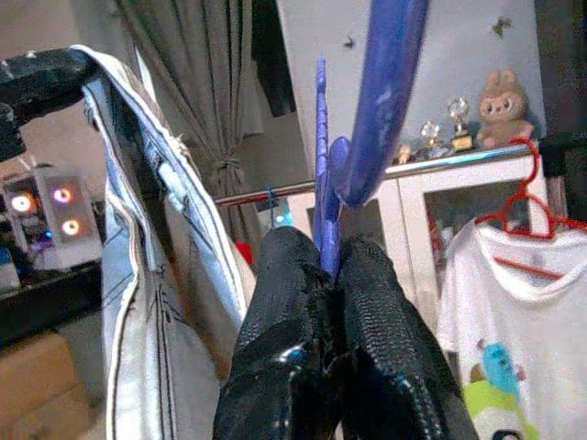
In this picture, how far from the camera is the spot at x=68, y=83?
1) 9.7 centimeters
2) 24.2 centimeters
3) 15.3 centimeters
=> 2
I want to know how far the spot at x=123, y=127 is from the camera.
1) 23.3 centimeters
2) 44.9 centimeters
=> 1
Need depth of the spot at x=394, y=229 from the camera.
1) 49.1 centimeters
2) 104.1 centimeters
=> 2
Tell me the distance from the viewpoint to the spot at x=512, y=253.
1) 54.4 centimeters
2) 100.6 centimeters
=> 1
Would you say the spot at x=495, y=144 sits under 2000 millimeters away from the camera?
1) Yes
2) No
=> 1
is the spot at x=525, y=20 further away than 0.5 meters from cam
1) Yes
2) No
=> 1
